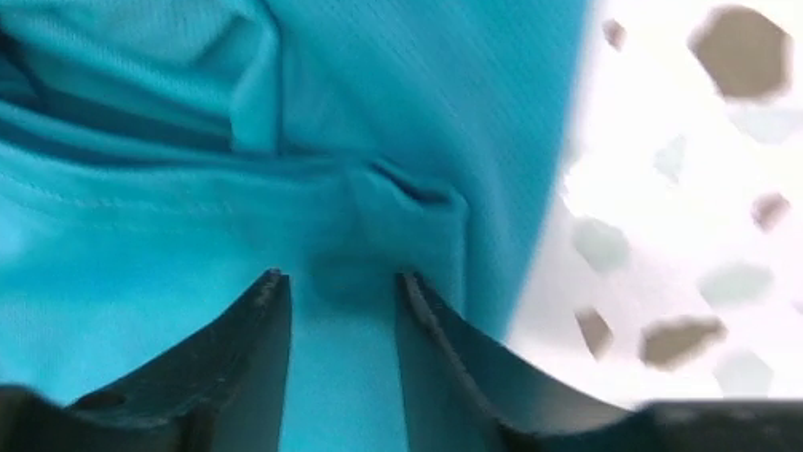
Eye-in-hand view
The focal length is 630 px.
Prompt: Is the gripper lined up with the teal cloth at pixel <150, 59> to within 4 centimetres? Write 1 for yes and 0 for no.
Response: 0

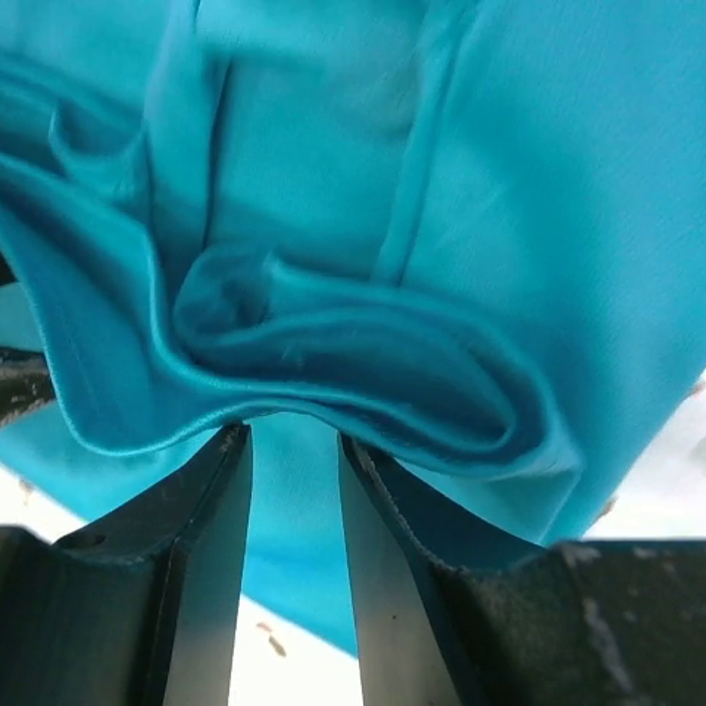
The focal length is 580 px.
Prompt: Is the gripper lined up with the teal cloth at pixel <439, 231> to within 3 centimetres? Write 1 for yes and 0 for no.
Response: 0

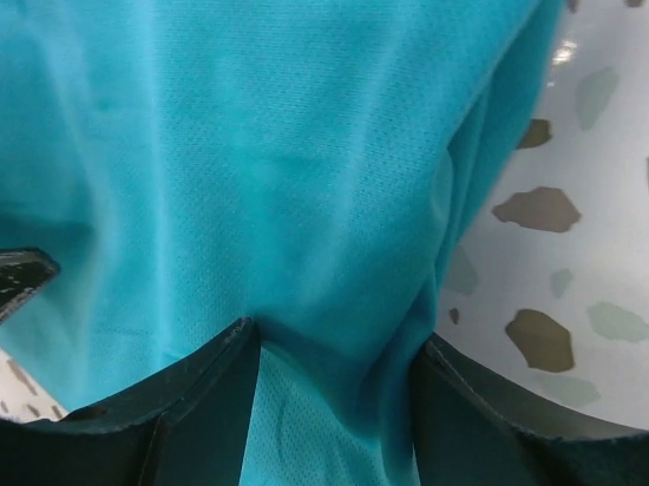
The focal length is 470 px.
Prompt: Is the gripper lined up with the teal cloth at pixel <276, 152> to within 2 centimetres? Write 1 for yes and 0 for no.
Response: 0

